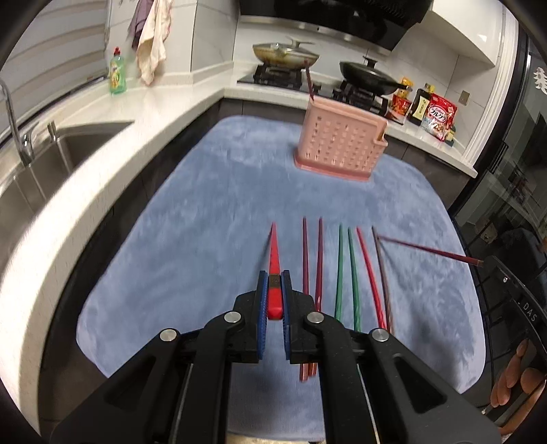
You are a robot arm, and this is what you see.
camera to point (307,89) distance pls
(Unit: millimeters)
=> ~768 mm
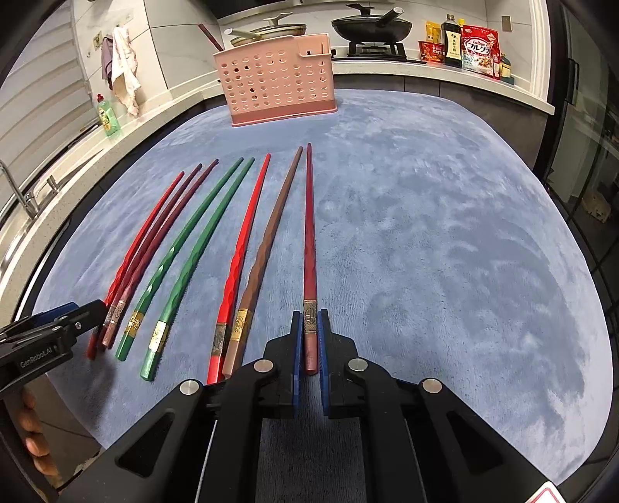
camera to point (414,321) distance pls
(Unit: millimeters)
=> ~117 mm
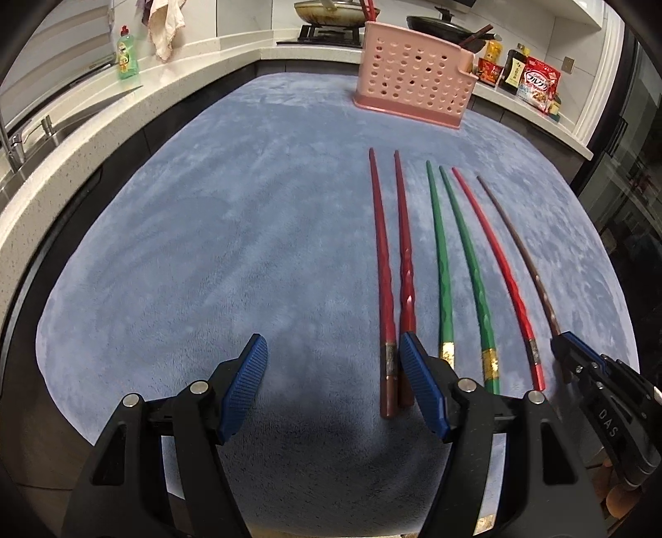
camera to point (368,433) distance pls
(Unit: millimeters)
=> ~104 mm
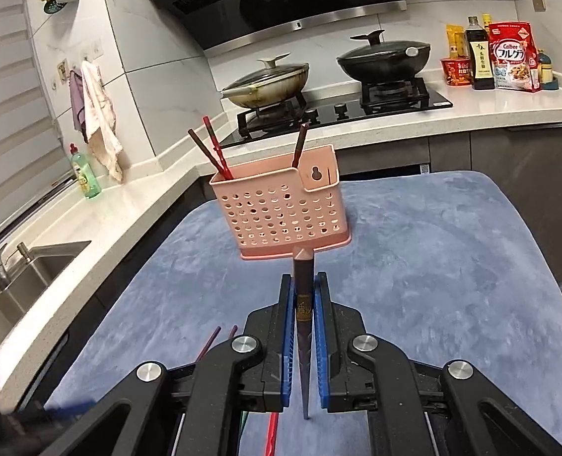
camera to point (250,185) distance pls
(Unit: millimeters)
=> ~428 mm
